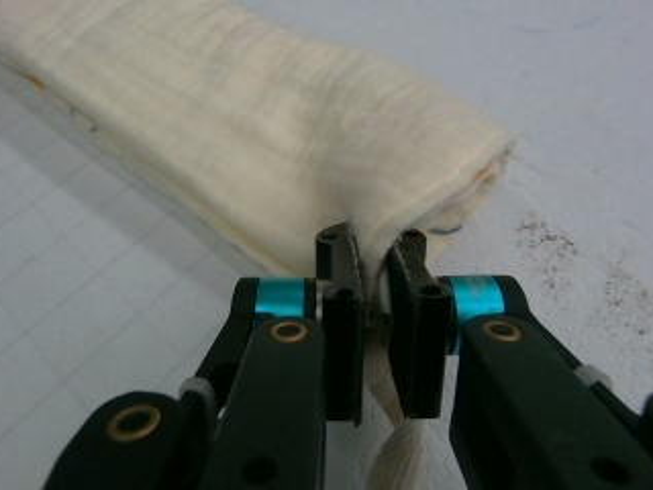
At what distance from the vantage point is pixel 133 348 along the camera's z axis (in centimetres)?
11.7

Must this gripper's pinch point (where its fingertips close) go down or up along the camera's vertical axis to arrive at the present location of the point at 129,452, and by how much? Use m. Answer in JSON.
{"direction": "down", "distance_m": 0.017}

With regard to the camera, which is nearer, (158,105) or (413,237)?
(413,237)

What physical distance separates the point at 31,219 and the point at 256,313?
103 millimetres

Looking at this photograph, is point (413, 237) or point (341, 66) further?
point (341, 66)

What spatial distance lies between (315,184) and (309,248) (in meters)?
0.02

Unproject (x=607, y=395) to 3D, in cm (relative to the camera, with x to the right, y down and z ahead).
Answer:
(3.9, 2.1, 6.1)

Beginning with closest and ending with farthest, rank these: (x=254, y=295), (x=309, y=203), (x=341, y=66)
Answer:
(x=254, y=295), (x=309, y=203), (x=341, y=66)

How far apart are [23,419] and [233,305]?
72 millimetres

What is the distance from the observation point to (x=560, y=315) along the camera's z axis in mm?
120

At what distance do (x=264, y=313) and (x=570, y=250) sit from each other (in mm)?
97

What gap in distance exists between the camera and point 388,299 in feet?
0.30

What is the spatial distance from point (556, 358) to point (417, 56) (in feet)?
0.48

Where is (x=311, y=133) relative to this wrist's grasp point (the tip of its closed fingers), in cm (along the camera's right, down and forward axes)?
(-1.1, -3.5, 0.3)

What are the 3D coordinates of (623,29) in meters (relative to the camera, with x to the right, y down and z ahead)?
(0.122, -0.088, 0.182)

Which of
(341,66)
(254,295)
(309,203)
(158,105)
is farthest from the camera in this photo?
(158,105)

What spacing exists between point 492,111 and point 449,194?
0.08 m

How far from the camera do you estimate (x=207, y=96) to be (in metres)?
0.14

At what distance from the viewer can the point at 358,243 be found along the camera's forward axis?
0.10 m

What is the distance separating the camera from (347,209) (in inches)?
3.90

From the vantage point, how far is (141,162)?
5.74 inches

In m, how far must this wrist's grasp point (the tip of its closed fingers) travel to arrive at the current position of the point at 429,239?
0.02

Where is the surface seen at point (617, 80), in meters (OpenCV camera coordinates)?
(0.109, -0.062, 0.167)

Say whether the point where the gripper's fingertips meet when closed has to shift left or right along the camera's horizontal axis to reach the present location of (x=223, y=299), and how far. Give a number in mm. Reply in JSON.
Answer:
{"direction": "left", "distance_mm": 36}

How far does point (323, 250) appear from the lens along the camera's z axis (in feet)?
0.30

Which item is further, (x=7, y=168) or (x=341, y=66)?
(x=7, y=168)

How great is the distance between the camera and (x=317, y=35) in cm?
18.4
